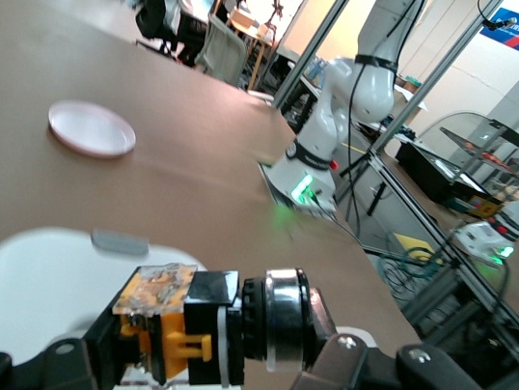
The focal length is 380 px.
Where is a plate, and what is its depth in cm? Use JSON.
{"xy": [89, 128], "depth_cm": 85.0}
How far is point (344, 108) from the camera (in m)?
0.961
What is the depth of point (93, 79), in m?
1.071
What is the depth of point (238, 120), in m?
1.391
